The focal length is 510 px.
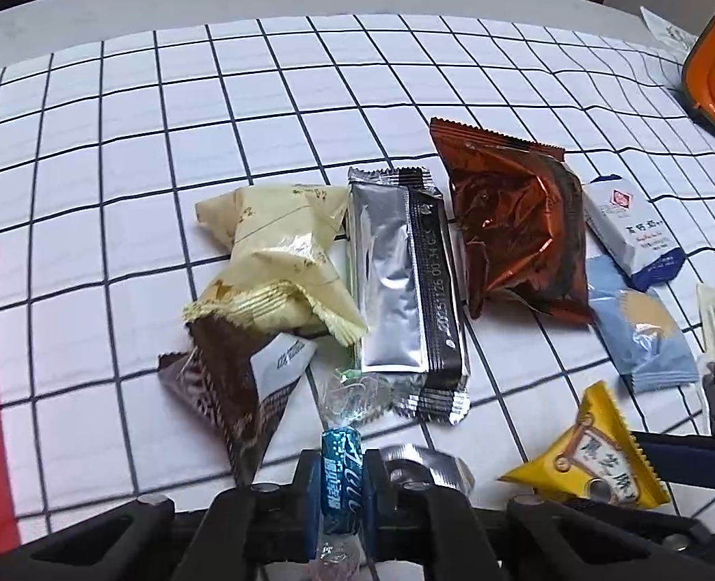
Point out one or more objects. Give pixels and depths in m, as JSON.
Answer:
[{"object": "checked cloth", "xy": [105, 158], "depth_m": 0.249}, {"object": "blue twist-wrapped candy", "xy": [340, 493], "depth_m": 0.127}]

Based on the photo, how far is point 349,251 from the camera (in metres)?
0.23

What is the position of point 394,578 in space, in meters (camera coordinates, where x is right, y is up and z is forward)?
(0.015, -0.106, 0.168)

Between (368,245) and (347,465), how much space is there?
112 mm

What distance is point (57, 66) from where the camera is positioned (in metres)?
0.29

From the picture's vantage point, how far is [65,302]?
0.661 feet

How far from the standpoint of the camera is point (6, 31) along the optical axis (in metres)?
0.31

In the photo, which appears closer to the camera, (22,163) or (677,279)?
(22,163)

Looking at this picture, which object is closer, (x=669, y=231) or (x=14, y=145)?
(x=14, y=145)

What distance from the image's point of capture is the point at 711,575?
0.05 meters

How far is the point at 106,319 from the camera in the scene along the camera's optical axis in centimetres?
20.1

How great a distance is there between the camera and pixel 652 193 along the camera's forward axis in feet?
1.07

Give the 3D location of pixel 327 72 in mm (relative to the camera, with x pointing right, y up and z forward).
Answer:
(-19, 145, 319)

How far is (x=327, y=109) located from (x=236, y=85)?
0.06 meters

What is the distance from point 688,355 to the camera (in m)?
0.23

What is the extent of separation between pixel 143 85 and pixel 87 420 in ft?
0.70

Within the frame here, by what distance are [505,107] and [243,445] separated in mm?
291

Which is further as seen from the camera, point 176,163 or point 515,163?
point 176,163
